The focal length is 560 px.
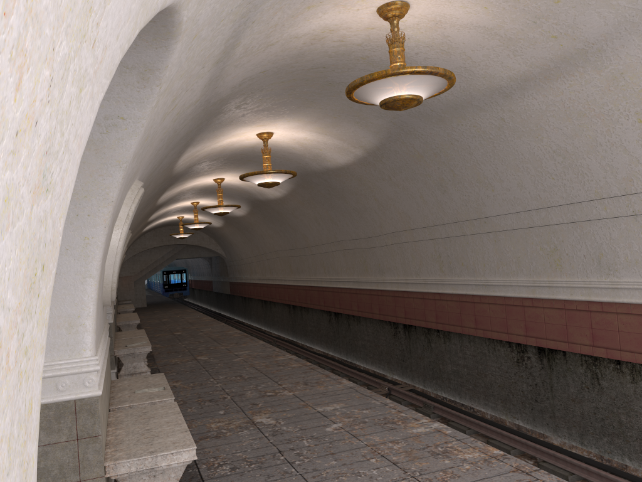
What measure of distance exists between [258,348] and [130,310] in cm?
1087

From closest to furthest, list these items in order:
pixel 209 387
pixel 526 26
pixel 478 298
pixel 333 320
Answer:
pixel 526 26 < pixel 209 387 < pixel 478 298 < pixel 333 320

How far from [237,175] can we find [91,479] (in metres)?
10.7

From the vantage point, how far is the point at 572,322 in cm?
714

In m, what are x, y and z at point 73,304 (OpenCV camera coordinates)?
(-1.62, 0.42, 3.63)

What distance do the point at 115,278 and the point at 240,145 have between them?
5918 millimetres

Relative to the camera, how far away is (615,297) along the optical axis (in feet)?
21.2

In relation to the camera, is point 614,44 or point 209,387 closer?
point 614,44

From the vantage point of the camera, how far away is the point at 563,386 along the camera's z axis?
24.5 feet

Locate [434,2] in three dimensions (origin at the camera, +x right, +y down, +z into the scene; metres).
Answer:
(1.04, -2.18, 5.09)

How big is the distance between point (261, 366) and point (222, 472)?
481 cm

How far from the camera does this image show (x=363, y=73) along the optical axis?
6.86 m

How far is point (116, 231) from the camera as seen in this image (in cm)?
475

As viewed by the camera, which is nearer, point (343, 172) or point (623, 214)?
point (623, 214)

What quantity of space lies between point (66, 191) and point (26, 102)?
1.82ft

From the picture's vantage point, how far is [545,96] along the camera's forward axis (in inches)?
237

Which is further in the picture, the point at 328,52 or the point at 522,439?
the point at 522,439

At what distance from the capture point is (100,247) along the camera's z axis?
12.0ft

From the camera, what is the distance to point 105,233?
365cm

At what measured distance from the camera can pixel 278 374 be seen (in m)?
8.74

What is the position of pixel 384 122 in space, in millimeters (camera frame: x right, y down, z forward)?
(945, -1773, 8339)

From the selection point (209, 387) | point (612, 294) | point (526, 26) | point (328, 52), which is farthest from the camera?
point (209, 387)

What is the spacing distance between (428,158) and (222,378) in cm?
472
